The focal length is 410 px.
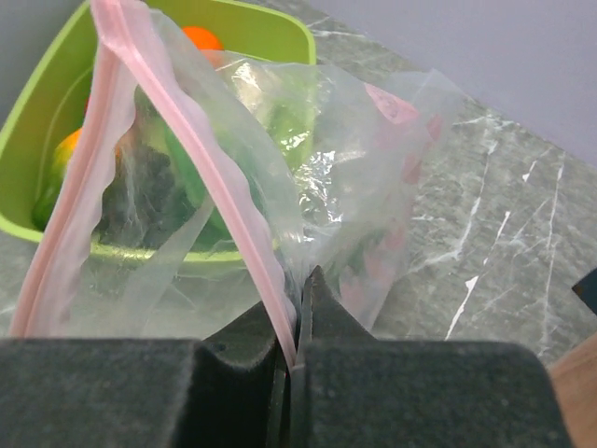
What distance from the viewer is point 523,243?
47.8cm

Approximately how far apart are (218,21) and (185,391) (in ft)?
1.86

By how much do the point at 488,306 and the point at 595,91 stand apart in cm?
31.9

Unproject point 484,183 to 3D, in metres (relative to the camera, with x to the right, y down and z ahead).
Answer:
(0.245, -0.053, 0.517)

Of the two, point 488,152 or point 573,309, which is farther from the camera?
point 488,152

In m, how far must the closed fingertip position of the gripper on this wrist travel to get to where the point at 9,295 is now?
0.36

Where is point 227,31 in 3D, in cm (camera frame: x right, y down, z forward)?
(-9.2, -25.1, 53.0)

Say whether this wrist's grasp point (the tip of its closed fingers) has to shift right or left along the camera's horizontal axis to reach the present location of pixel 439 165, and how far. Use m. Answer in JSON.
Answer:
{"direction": "right", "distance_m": 0.184}

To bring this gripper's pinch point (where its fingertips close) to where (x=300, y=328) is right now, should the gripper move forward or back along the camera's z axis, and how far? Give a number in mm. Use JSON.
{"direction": "back", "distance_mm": 59}

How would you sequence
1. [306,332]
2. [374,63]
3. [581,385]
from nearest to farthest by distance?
[306,332], [581,385], [374,63]

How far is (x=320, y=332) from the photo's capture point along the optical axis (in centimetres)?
8.3

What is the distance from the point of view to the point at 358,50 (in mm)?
620

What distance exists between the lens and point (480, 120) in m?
0.57

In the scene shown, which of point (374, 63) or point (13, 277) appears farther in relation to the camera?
point (374, 63)

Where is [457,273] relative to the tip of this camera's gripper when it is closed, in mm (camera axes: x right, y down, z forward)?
(177, 38, 298)

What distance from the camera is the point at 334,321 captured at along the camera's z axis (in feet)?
0.30

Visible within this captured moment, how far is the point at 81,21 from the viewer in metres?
0.47

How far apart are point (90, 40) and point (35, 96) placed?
123 mm

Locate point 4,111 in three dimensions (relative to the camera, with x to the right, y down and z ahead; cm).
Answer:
(-34.9, -13.4, 49.6)

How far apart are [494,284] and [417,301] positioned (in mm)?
99

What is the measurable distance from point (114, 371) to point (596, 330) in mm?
539

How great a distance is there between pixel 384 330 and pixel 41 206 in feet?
1.16

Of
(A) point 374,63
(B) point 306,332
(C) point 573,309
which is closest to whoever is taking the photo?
(B) point 306,332

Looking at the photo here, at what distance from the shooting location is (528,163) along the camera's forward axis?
544 millimetres

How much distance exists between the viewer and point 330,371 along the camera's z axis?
0.105 feet

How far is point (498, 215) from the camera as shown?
49.4 cm

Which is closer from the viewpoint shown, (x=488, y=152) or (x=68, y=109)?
(x=68, y=109)
